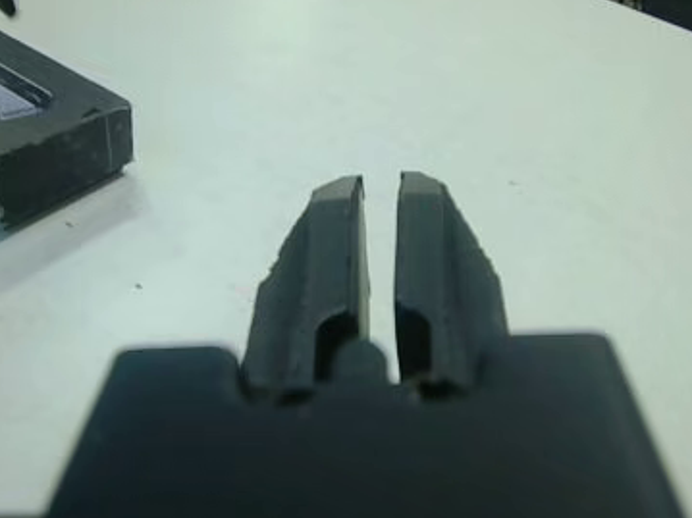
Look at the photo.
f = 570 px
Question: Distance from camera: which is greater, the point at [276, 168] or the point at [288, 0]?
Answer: point at [288, 0]

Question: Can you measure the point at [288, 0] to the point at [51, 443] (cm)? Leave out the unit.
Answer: 32.0

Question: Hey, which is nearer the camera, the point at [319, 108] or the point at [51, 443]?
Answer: point at [51, 443]

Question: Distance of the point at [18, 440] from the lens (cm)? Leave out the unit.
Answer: 14.2

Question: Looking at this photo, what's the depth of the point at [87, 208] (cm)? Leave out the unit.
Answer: 20.0

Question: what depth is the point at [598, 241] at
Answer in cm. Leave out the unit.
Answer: 24.6

